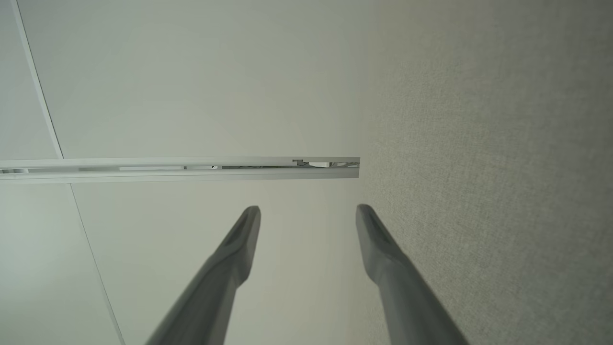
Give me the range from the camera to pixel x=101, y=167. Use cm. 68.0 centimetres
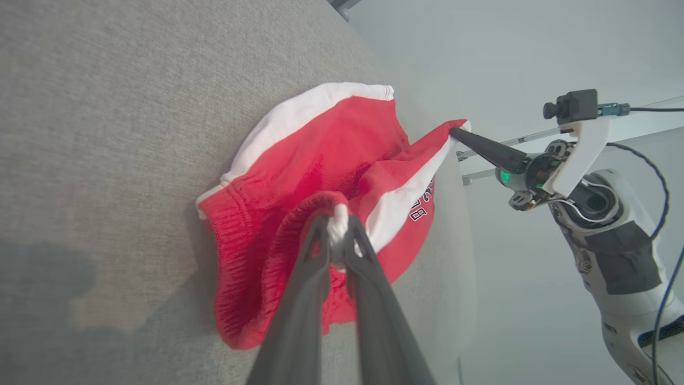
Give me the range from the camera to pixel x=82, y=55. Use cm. 11.5 centimetres
